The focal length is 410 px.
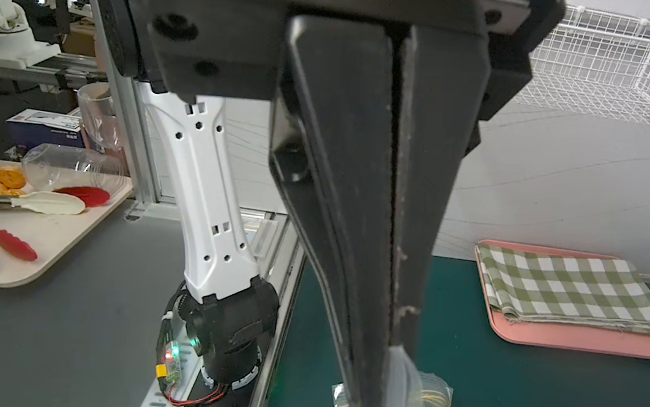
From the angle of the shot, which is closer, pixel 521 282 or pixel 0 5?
pixel 521 282

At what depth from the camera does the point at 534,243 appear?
2.461 feet

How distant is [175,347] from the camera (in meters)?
0.534

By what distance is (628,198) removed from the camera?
0.677 metres

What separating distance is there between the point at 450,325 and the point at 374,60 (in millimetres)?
589

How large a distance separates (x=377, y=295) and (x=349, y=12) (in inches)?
2.45

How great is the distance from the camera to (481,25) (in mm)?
101

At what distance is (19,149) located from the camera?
870mm

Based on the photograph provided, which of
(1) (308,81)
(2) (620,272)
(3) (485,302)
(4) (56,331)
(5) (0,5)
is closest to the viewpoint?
(1) (308,81)

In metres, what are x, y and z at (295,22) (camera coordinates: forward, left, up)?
(0.094, 0.006, 0.037)

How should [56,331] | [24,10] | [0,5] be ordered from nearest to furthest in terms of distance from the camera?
[56,331], [0,5], [24,10]

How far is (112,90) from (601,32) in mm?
742

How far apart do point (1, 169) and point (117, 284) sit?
1.181 ft

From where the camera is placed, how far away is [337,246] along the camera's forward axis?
103mm

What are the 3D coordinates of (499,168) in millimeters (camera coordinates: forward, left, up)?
(685, -307, 56)

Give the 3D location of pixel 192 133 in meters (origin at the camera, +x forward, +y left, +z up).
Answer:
(0.386, 0.113, 0.057)

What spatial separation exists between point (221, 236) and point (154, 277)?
0.982ft

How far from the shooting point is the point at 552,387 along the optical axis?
1.751 ft

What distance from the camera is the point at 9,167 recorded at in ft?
2.738

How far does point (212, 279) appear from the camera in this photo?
1.352 ft

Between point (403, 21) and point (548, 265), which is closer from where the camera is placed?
point (403, 21)

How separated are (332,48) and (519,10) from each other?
0.057 meters
